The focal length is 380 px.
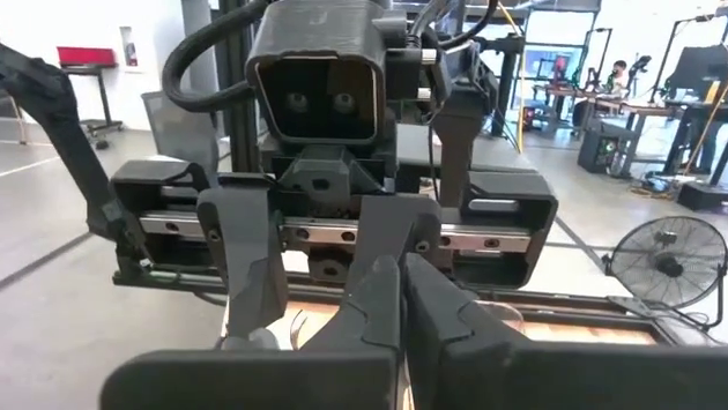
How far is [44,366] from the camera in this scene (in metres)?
1.573

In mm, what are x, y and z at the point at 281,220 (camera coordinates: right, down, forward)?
(-36, 7, 165)

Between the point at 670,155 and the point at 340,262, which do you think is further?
the point at 670,155

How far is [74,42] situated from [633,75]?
22.907 ft

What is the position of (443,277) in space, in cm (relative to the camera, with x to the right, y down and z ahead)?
(1.9, 1.7, 8.8)

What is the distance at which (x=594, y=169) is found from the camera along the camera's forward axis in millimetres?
4752

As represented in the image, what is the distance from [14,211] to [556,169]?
18.685 ft

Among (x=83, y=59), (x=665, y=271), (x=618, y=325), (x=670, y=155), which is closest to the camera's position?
(x=618, y=325)

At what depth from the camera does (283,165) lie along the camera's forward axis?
0.550 feet

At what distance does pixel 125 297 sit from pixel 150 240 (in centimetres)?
227.3

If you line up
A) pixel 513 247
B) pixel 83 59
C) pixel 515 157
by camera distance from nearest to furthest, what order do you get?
pixel 513 247 < pixel 515 157 < pixel 83 59

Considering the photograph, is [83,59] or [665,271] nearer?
[665,271]

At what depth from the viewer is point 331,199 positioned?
6.35 inches

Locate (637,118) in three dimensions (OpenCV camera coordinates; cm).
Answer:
(333.6, -105.7, 457.0)

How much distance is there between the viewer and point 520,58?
4.360 feet

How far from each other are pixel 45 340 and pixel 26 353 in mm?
86

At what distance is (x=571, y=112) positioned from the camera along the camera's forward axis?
5.365 meters

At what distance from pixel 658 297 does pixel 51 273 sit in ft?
11.402

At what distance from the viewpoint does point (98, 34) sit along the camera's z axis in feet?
15.365

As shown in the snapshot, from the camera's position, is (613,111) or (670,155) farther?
(613,111)

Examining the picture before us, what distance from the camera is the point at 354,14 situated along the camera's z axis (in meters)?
0.141

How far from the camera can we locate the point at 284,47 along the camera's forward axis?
13.4cm

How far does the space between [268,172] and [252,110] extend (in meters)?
0.455
